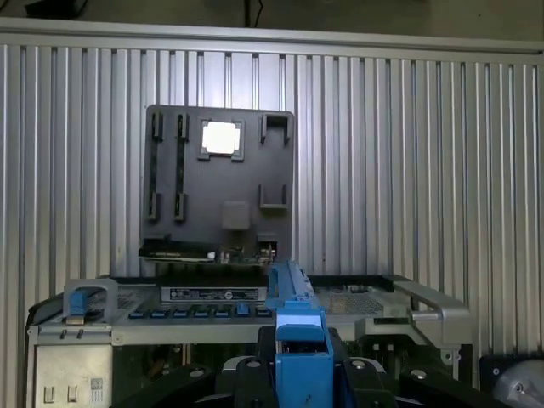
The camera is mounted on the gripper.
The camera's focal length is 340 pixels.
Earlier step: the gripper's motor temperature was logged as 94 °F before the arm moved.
Prompt: In this picture, how far from the camera is point (515, 131) in metres?
Response: Roughly 0.514 m.

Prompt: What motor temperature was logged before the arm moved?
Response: 94 °F

Prompt: Estimate depth: point (391, 75). I need it in metres.
Response: It's roughly 0.498 m from the lens.

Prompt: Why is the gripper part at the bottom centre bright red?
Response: It's blue, not red.

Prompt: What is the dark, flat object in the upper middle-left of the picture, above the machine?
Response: It is a black tray or fixture with raised holders and a pale square piece sitting in it.

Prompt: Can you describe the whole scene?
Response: A black fixture with raised holders sits on a ridged, silver metal surface. Below it is a piece of electronic equipment with a metal frame and a row of dark slots with blue parts. A blue and black gripper reaches in from the bottom of the picture.

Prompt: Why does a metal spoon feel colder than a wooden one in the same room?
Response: Metal conducts heat away from your hand faster than wood does.

